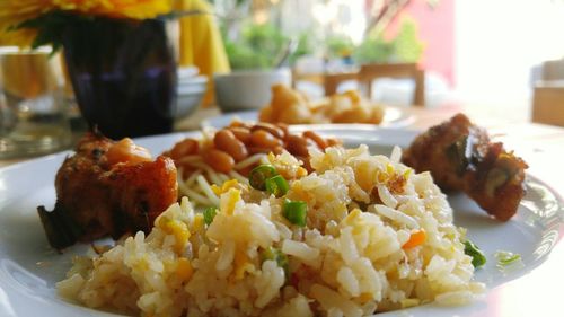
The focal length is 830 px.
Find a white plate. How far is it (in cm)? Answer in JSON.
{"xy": [252, 116], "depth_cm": 84.2}
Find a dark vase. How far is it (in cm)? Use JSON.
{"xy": [122, 76], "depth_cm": 70.5}
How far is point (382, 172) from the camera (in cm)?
47.1
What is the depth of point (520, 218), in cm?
52.8
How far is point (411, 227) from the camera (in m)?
0.450
